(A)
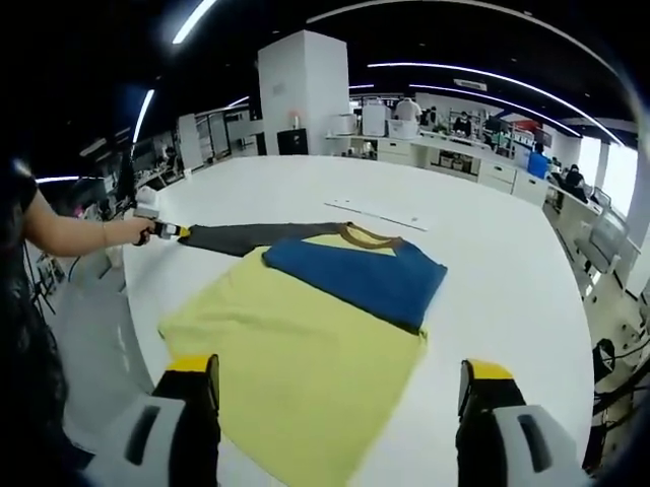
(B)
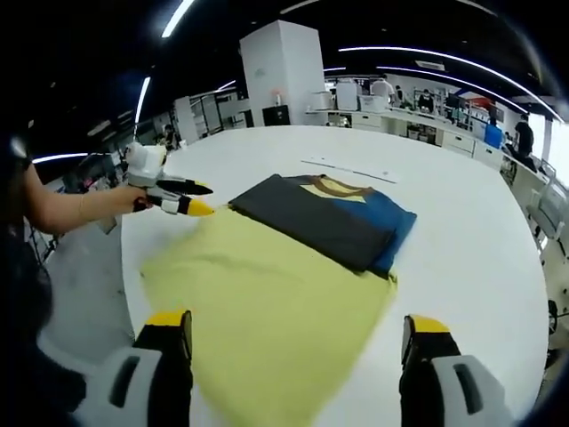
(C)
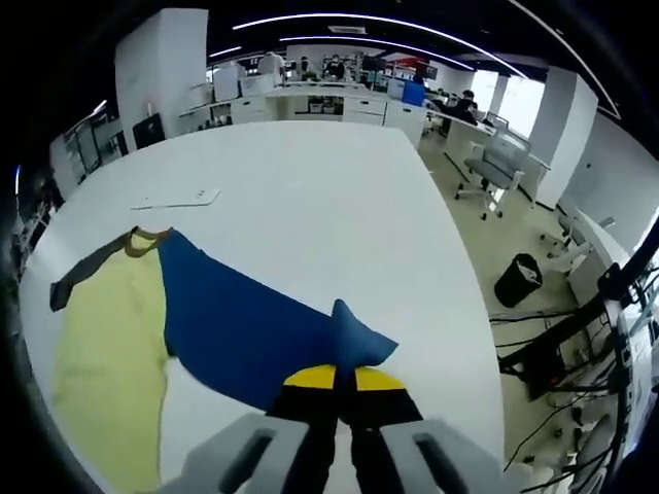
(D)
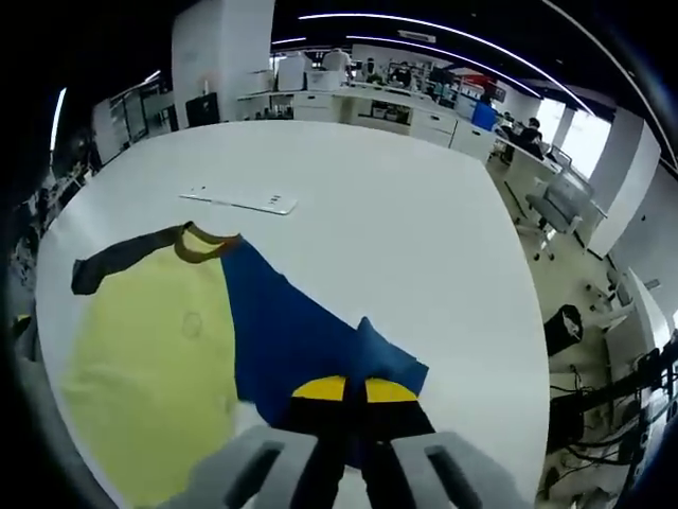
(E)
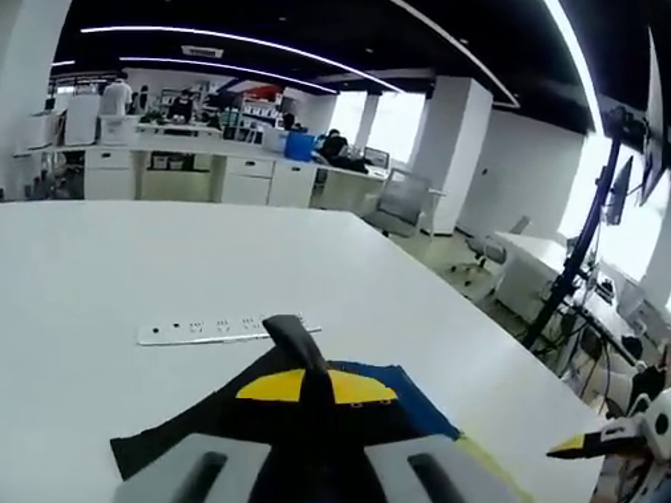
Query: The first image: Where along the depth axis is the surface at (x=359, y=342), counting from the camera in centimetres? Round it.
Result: roughly 24 centimetres
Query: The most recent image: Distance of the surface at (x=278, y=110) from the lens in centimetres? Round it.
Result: roughly 514 centimetres
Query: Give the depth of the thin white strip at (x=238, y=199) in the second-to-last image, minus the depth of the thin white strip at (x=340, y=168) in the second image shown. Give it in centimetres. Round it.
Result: -11 centimetres
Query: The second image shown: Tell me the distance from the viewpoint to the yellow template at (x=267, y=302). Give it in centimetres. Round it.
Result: roughly 20 centimetres
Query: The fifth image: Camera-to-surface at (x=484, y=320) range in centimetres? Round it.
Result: roughly 59 centimetres
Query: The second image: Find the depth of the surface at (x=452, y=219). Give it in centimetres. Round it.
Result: roughly 26 centimetres
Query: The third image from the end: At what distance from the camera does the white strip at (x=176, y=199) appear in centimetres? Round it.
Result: roughly 36 centimetres
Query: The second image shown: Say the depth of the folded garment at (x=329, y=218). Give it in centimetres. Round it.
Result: roughly 30 centimetres
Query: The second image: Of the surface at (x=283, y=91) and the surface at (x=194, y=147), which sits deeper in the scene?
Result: the surface at (x=283, y=91)
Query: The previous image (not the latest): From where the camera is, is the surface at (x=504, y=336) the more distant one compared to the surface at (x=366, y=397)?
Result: yes
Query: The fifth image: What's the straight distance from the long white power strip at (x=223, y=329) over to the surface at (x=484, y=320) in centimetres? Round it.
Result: roughly 57 centimetres
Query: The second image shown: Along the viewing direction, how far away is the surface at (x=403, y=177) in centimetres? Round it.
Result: roughly 40 centimetres
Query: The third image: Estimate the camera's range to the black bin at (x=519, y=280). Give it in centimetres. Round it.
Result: roughly 99 centimetres
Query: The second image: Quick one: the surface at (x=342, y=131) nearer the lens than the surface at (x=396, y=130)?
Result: yes
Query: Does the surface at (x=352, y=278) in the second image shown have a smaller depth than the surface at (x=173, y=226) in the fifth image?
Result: yes
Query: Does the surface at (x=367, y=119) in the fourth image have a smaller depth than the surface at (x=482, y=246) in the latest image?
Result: no
